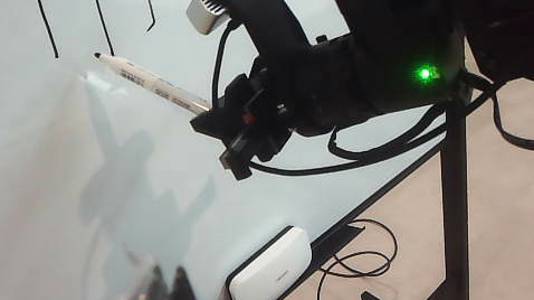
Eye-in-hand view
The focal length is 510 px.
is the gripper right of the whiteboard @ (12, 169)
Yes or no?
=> Yes
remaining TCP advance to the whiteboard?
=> Roughly 28.5 cm
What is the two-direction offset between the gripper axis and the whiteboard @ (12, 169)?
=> 17.0 cm to the left, then 20.3 cm down
